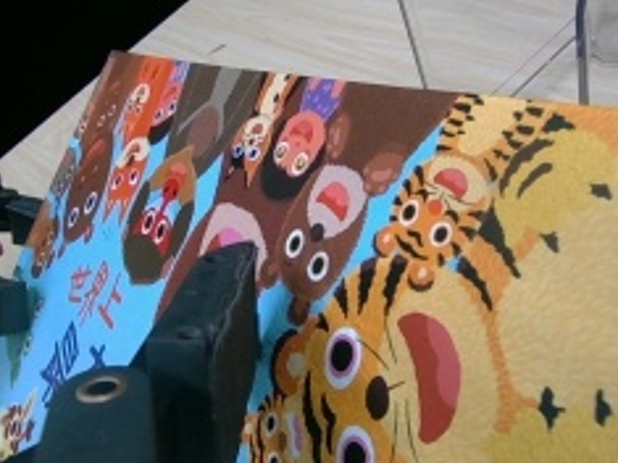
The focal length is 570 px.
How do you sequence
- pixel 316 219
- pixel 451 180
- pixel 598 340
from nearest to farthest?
pixel 598 340 < pixel 451 180 < pixel 316 219

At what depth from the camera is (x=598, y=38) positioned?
0.169 meters

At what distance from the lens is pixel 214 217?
0.152m

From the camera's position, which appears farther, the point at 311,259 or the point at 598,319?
the point at 311,259

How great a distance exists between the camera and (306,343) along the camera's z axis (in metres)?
0.095

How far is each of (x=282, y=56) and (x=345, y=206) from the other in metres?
0.343

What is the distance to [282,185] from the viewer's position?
0.125 metres

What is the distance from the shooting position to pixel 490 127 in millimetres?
82

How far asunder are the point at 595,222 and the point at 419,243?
30 millimetres

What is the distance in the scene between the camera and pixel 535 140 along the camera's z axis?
0.250 ft

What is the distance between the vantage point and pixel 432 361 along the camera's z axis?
0.077m

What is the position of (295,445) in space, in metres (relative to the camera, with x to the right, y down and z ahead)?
(-0.002, 0.034, 0.090)

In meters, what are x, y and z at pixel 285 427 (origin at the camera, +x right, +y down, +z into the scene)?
(-0.004, 0.032, 0.093)

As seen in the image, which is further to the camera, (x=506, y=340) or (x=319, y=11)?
(x=319, y=11)

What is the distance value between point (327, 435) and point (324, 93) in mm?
70

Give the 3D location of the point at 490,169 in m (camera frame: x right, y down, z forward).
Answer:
(0.026, -0.009, 0.080)

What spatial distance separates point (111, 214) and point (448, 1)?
0.154 metres

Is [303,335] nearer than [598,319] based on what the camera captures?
No

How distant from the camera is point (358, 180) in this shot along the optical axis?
98mm

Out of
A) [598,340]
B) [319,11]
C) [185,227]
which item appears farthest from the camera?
[319,11]

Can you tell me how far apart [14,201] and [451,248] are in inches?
9.91

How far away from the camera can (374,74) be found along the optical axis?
361 mm
